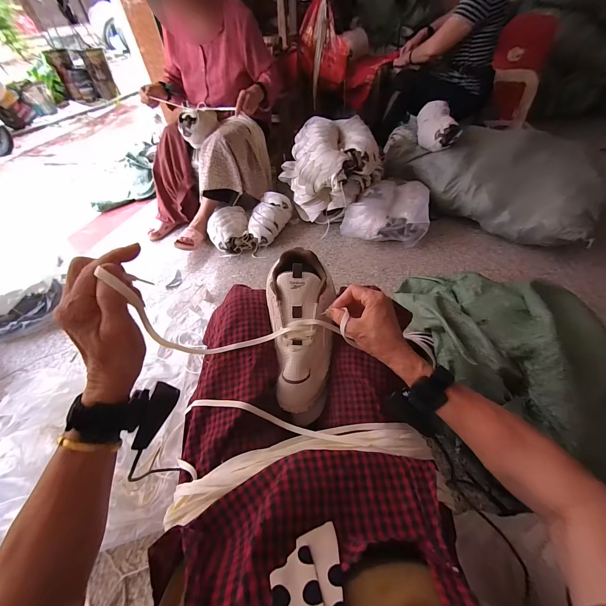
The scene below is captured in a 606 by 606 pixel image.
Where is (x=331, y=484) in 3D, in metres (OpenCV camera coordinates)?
(0.029, 0.186, 0.282)

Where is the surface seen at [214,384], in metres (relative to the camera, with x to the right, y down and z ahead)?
(-0.136, 0.125, 0.423)

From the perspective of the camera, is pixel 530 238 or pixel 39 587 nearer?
pixel 39 587

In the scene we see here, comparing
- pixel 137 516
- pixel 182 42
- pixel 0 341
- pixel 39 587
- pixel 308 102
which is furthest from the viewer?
pixel 308 102

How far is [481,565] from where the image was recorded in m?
0.499

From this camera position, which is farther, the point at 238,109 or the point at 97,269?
the point at 238,109

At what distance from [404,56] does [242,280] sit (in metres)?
1.536

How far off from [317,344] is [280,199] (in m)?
1.020

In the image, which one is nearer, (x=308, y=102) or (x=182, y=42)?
(x=182, y=42)

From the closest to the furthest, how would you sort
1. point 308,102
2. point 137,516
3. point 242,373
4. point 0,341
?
point 242,373
point 137,516
point 0,341
point 308,102

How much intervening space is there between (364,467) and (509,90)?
2.165 metres

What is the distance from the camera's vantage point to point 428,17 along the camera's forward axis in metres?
1.690

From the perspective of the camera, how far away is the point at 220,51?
1.125 m

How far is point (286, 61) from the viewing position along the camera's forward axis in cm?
139.7

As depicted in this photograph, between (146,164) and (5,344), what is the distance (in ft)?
3.839

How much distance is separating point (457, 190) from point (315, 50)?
3.845ft

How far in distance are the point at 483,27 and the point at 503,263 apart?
109.3cm

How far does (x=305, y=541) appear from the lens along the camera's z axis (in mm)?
233

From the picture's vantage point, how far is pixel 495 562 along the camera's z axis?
0.486 meters

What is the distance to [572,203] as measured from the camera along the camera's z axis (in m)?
0.972

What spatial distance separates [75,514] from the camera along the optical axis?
25.0 cm

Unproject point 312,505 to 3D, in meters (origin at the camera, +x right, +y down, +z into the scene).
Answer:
(0.009, 0.193, 0.261)

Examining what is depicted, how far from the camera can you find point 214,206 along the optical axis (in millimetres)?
1294
